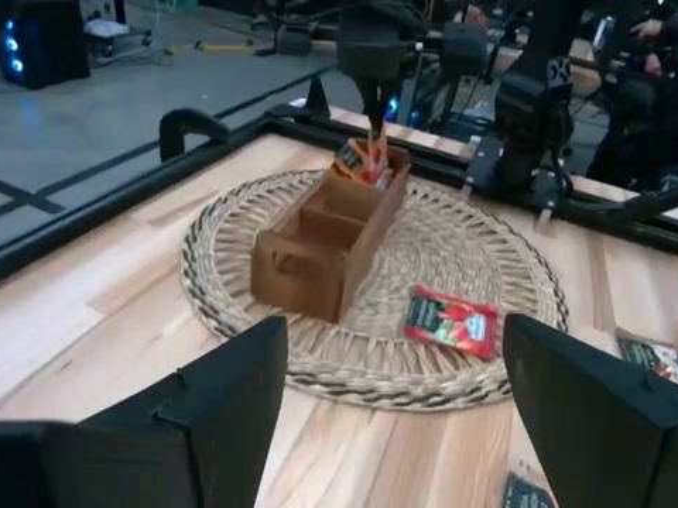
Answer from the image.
**In terms of depth, which comes first from the camera: point [637, 264] or point [406, 483]?**
Between point [637, 264] and point [406, 483], the lens is nearest to point [406, 483].

**Who's closer to the camera, point [373, 264] or point [448, 148]?**
Between point [373, 264] and point [448, 148], the one that comes first in depth is point [373, 264].

**Guess how far point [158, 246] is from the lens. Answer in centimetres.**
The z-distance from the camera to point [158, 246] is 43.7 centimeters.

**what's the real distance point [373, 264] to point [406, 483]
Answer in centimetres.**
Going straight from point [373, 264] to point [406, 483] covers 21.6 centimeters.

**Is the camera closer to point [37, 381] than to point [218, 208]? Return a boolean.**
true

